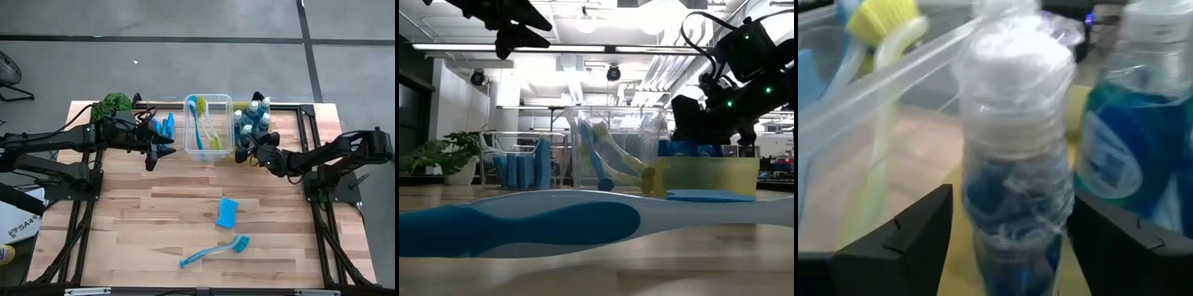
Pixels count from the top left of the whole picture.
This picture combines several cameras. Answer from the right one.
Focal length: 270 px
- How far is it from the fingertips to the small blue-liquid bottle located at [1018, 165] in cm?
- 3.4 centimeters away.
